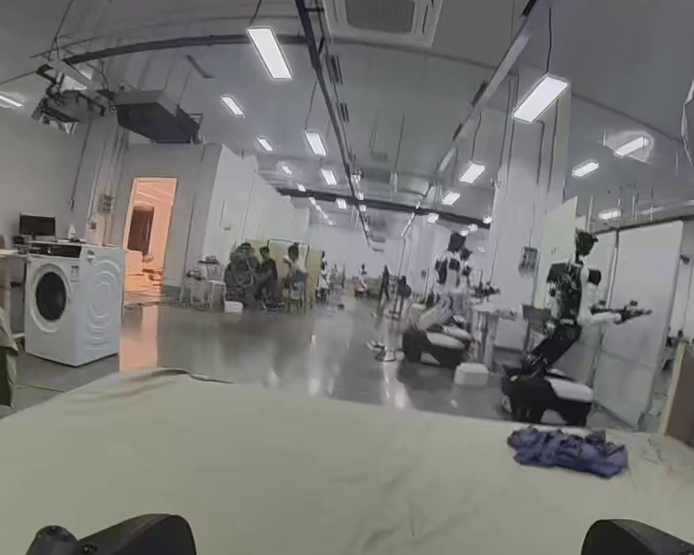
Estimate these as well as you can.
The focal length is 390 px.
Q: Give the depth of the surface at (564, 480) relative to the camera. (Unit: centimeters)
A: 69.6
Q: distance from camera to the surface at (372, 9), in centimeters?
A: 300.3
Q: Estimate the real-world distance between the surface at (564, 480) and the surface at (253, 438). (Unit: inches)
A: 28.4
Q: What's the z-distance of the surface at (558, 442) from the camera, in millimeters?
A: 825
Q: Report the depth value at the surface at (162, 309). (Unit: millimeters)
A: 5718
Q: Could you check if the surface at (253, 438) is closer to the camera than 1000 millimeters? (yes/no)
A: Yes.
